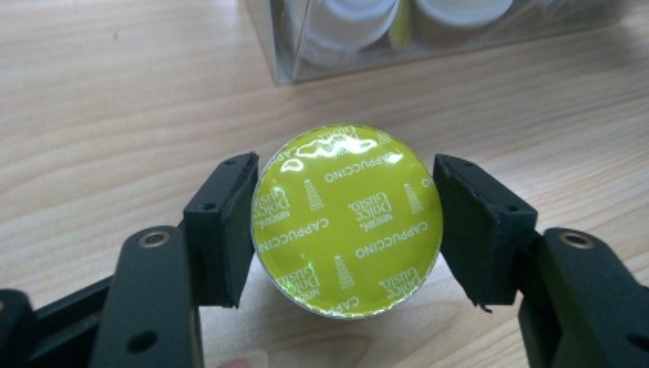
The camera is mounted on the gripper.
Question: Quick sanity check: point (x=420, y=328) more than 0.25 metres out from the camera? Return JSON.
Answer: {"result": false}

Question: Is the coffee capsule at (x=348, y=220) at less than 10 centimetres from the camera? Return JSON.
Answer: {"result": true}

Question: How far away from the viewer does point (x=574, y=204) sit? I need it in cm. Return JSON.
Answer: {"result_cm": 15.9}

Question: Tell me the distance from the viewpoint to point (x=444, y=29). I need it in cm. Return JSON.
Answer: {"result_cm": 18.9}

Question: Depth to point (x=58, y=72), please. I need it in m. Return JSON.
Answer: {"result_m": 0.183}

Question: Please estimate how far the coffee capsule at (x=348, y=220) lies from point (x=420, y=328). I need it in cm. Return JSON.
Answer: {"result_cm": 7.1}

